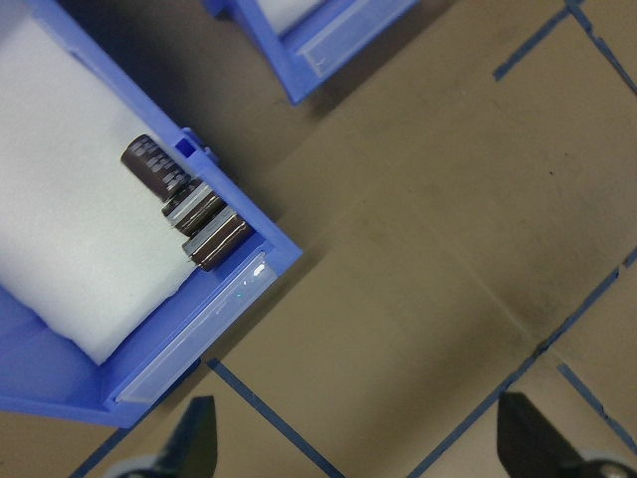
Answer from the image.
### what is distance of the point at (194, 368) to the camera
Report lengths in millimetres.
about 419 millimetres

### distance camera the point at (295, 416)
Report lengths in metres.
about 0.439 metres

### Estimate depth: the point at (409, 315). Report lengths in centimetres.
about 44.5 centimetres

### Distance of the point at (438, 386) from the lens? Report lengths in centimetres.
about 45.6 centimetres

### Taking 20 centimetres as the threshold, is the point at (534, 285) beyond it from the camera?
yes

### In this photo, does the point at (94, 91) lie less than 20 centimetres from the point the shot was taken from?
no

